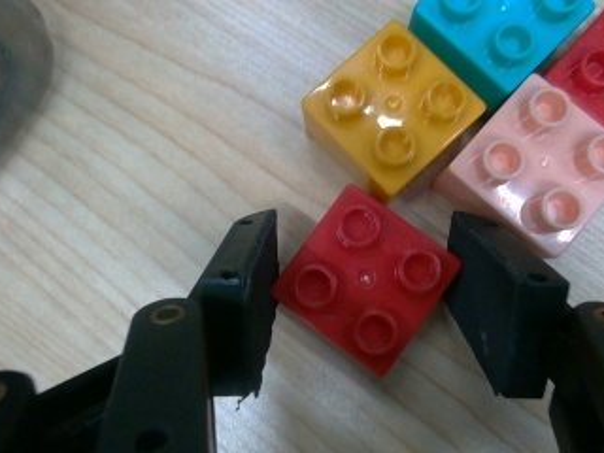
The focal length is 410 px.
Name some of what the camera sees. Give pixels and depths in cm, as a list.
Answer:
- teal brick (497, 33): 9.4 cm
- pink brick (536, 165): 9.1 cm
- yellow brick (384, 104): 9.5 cm

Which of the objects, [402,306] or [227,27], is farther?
[227,27]

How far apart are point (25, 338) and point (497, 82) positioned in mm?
140

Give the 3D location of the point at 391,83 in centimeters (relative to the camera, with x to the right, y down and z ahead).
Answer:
(2.1, -3.4, 9.6)

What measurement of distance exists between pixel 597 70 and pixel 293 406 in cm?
11.2

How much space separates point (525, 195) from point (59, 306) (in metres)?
0.12

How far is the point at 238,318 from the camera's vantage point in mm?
70

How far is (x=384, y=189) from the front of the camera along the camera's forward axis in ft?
0.31

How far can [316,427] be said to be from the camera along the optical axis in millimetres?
107

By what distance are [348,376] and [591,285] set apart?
0.226 feet

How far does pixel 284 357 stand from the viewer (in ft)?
0.36

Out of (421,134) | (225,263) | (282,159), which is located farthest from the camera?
(282,159)

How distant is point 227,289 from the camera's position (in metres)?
0.07

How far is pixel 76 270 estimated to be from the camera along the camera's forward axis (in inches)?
4.60

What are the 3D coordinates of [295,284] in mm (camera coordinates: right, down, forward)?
(-1, 11, 81)

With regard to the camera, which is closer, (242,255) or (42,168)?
(242,255)

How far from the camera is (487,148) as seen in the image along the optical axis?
0.09 m

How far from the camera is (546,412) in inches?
4.01
